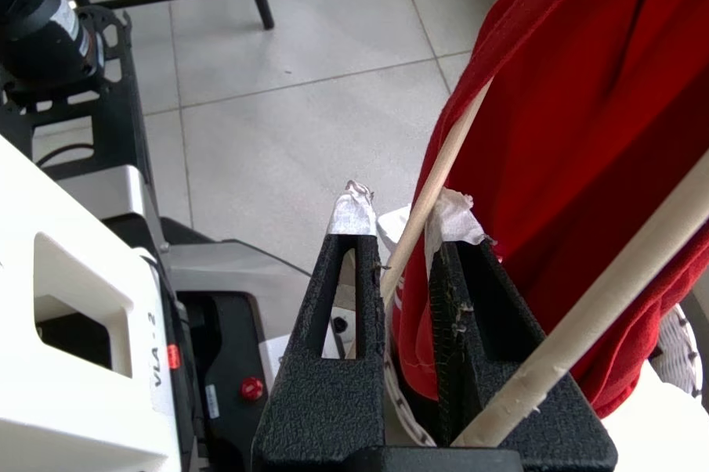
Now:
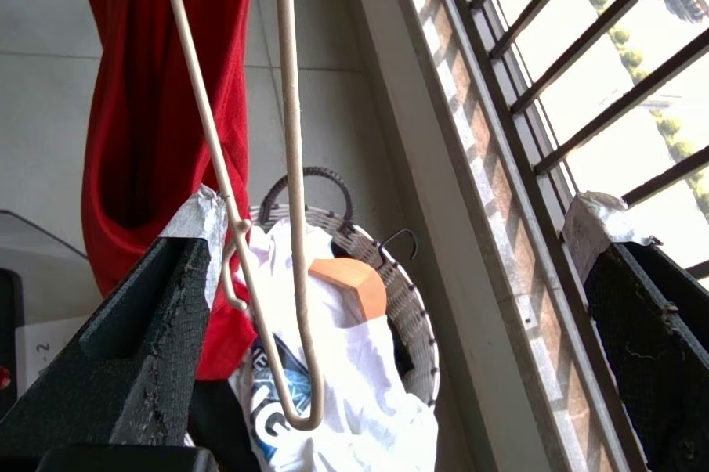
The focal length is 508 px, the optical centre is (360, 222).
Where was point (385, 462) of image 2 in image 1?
[652, 465]
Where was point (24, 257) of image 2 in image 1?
[255, 278]
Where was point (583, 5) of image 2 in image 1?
out of view
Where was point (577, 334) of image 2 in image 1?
out of view
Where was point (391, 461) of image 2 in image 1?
[659, 463]
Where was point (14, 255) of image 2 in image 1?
[247, 278]
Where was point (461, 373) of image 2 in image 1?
out of view
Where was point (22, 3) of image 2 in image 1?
[212, 56]
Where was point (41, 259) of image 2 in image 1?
[269, 278]
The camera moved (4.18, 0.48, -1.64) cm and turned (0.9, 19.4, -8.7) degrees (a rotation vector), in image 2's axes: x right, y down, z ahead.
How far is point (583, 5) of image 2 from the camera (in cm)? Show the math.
Same point in image 1: out of view, so can't triangulate
Depth by eye ≈ 85.3 cm
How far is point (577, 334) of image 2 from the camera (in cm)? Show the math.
Same point in image 1: out of view, so can't triangulate
Depth by eye ≈ 83.5 cm
